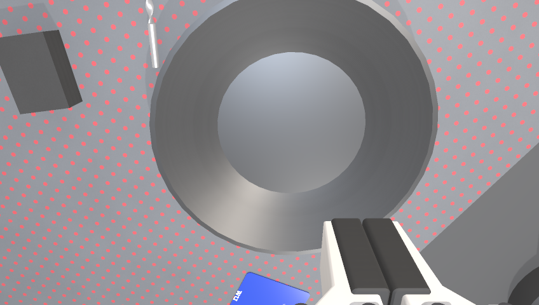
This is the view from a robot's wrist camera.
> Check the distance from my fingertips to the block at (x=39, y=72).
0.191 metres.
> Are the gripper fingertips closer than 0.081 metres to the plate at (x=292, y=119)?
No.
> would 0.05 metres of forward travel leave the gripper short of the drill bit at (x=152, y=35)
Yes.
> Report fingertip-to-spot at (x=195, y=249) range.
0.172 metres.
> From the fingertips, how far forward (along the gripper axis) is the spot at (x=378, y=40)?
0.103 metres.
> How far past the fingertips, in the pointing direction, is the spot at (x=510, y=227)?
0.117 metres.
